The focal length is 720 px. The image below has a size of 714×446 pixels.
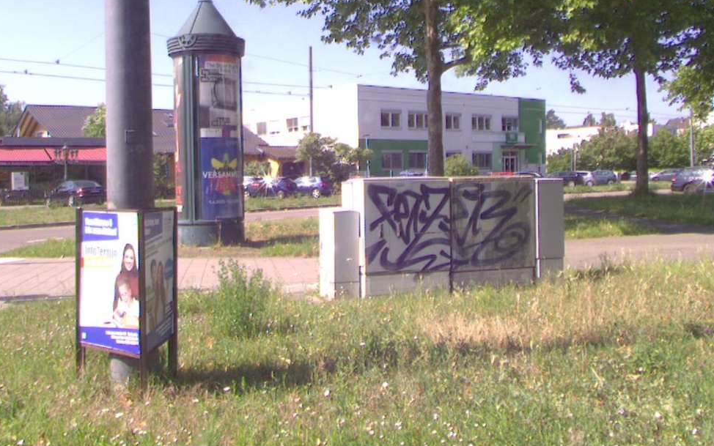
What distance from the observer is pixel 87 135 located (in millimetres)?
50543

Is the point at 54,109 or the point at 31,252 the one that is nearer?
the point at 31,252

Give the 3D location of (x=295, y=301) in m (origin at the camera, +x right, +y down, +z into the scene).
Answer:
(-0.67, 0.81, 7.75)

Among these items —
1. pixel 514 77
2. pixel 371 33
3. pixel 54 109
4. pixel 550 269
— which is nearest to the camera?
pixel 550 269

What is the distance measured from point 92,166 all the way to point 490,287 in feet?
150

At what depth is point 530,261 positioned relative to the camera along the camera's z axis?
30.7 ft

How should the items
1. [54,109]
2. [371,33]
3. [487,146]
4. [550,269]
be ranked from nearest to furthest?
[550,269] < [371,33] < [54,109] < [487,146]

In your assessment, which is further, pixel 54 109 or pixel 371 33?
pixel 54 109

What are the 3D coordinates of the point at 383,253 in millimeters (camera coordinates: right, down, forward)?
(300, 335, 8630)

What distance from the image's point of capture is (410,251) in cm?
872

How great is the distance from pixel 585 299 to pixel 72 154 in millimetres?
43125

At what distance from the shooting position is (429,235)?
8799 millimetres

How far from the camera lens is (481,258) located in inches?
358

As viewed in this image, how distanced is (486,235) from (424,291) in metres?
1.08

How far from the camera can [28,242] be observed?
16.9m

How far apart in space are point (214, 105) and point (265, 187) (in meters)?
30.5

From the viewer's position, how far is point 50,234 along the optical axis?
723 inches

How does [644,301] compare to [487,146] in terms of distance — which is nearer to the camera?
[644,301]

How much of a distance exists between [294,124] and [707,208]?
177 feet

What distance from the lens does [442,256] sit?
29.1 feet

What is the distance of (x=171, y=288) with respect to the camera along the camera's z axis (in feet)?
16.3

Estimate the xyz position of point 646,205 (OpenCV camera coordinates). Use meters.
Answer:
(9.93, -0.61, 25.51)

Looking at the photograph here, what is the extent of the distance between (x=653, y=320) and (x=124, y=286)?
502cm
